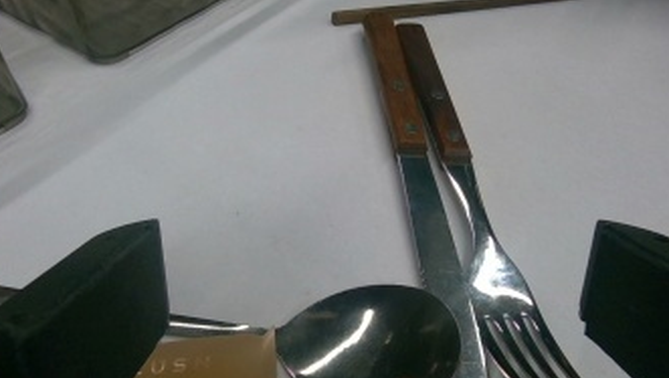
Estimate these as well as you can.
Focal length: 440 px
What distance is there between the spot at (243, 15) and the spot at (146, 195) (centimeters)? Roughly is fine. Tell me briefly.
Close to 13 cm.
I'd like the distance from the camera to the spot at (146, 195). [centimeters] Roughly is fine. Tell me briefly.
16 cm or so.
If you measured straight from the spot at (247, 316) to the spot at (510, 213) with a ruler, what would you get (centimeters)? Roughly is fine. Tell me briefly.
Just about 11 cm.
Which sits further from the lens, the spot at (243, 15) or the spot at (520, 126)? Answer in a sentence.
It would be the spot at (243, 15).
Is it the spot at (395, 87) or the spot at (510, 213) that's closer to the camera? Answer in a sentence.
The spot at (510, 213) is closer.
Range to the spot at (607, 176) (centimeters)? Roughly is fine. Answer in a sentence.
It's about 19 cm away.
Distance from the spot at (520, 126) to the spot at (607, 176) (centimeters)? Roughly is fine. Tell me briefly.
Somewhere around 4 cm.
